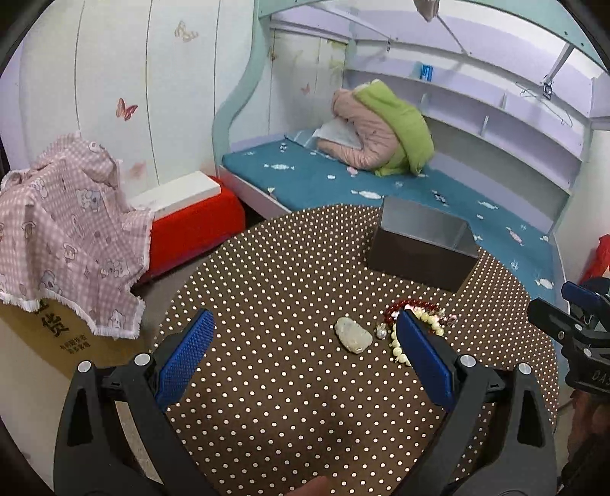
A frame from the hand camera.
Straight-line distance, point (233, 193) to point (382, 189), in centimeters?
~78.1 centimeters
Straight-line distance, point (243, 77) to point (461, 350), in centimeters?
~155.1 centimeters
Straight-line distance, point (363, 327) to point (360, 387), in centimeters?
~7.0 centimeters
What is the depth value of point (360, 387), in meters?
Close to 0.189 meters.
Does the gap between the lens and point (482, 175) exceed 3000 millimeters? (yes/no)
no
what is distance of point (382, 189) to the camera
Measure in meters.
Somewhere near 1.124 meters.
